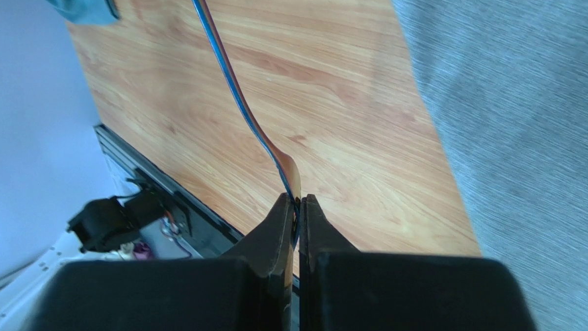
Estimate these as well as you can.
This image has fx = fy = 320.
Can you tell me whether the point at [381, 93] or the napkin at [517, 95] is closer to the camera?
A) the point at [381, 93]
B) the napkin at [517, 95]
B

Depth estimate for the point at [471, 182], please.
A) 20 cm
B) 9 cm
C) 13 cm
A

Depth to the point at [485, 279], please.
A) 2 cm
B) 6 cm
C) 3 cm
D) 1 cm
C

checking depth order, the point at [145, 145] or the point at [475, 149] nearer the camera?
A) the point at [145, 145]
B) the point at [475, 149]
B

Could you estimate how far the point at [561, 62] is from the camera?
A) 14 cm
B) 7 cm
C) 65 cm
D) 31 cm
A

